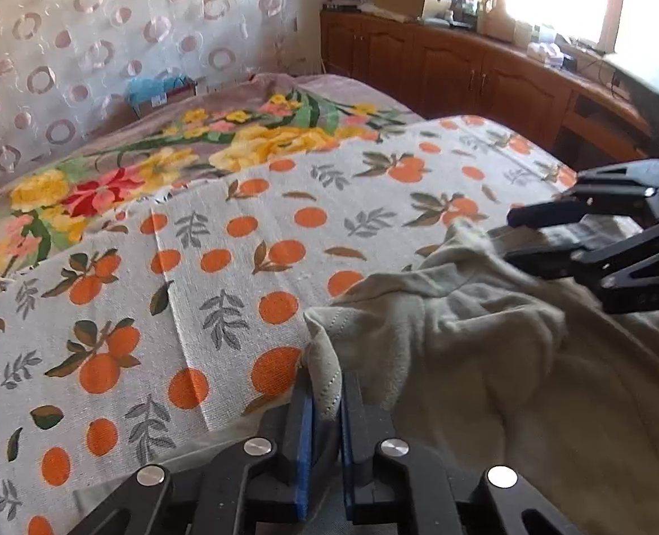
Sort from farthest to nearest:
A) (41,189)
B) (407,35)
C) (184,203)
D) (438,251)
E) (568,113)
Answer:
(407,35) → (568,113) → (41,189) → (184,203) → (438,251)

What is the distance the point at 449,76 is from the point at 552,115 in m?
0.46

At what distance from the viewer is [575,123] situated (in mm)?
873

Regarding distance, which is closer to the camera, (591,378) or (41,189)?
(591,378)

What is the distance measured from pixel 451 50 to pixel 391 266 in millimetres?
1364

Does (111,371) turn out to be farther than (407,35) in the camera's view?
No

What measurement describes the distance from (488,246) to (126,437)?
210mm

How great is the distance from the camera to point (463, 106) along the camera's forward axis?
48.31 inches

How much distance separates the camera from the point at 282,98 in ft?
3.26

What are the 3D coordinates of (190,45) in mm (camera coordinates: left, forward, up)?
(657, 1335, 1088)

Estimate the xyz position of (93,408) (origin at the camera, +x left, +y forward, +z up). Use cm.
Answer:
(10.9, 12.4, -6.2)

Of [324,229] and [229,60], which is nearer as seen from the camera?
[324,229]

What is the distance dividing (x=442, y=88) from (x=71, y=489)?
5.106 feet

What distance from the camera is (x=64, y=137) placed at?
47.45 inches

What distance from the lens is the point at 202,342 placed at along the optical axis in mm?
150

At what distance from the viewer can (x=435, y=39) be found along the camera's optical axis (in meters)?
1.16

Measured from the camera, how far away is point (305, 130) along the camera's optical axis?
83.9cm

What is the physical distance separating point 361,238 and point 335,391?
0.10 m

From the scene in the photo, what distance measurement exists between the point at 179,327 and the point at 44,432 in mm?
93

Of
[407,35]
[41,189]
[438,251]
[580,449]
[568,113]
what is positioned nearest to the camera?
[580,449]

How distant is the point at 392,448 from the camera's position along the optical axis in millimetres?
75

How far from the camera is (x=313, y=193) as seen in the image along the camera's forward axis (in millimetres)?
227

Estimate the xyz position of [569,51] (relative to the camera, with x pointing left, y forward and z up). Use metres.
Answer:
(-0.966, 0.957, 0.908)
